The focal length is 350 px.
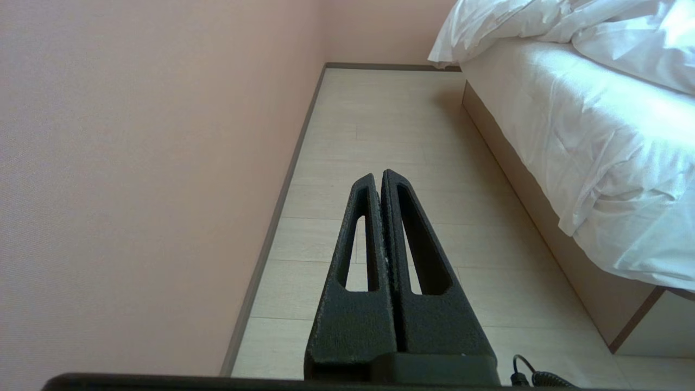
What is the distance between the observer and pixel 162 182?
1.530 ft

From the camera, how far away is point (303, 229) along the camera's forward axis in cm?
109.6

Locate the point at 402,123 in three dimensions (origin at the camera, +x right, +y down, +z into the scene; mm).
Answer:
(267, -379, 1736)

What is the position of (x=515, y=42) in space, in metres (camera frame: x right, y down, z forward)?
(0.474, -0.447, 0.999)

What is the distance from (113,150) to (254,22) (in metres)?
0.580

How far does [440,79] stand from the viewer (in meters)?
2.266

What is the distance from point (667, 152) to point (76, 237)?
29.30 inches

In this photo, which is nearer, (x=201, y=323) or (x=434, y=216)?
(x=201, y=323)

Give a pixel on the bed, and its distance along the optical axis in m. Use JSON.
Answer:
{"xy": [548, 136], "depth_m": 0.767}

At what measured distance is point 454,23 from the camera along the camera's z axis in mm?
1561

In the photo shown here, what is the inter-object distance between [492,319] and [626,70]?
602mm

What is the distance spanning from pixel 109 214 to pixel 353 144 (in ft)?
4.050

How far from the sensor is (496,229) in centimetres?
114.0

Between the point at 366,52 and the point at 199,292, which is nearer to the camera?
the point at 199,292

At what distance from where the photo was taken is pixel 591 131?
619 mm

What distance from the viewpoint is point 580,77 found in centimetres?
71.4

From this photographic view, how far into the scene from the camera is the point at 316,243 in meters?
1.055

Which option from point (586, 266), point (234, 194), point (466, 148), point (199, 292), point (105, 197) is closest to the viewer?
point (105, 197)
